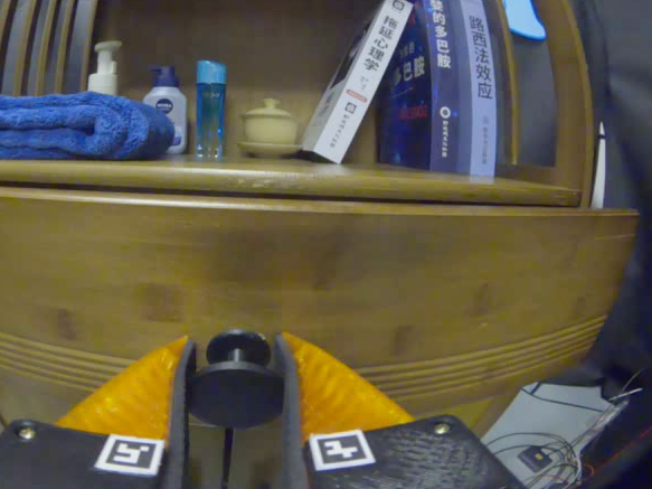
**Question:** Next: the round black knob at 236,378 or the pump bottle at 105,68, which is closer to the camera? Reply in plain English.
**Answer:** The round black knob is nearer.

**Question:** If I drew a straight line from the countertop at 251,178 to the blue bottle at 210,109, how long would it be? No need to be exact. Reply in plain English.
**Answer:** I get 30 centimeters.

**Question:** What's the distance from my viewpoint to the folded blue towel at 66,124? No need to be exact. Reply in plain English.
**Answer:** Estimated at 21 centimeters.

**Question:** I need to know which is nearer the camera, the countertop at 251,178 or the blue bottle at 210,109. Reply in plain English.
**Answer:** The countertop is closer to the camera.

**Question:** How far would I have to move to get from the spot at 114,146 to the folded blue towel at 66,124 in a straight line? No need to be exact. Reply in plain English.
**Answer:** About 4 centimeters apart.

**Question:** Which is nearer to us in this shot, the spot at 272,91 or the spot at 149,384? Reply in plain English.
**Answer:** I'd say the spot at 149,384.

